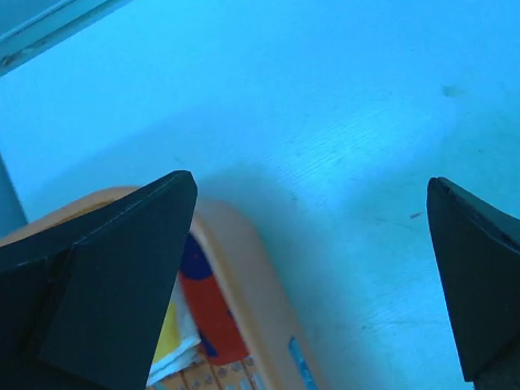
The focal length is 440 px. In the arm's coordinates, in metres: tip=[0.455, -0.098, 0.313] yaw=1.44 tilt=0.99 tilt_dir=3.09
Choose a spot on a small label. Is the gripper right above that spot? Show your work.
Small label: pixel (295, 349)
Where the gripper would land: (359, 181)
Offset right in the picture ≈ -0.052 m
Offset up in the picture ≈ -0.144 m
Picture right, in the arm's axes = (cos(yaw), sin(yaw)) = (cos(1.44), sin(1.44)) = (0.130, 0.991)
Picture up, in the arm's axes = (-sin(yaw), cos(yaw)) = (-0.991, 0.130)
Move = offset right × picture right + offset up × picture up = -0.052 × (0.130, 0.991) + (-0.144) × (-0.991, 0.130) = (0.136, -0.070) m
New position = tip + move = (0.455, -0.098) + (0.136, -0.070) = (0.591, -0.168) m
Length of the move = √(0.136² + (-0.070)²) = 0.153 m
Lined up (within 0.02 m)? 0.153 ≥ 0.02, so no
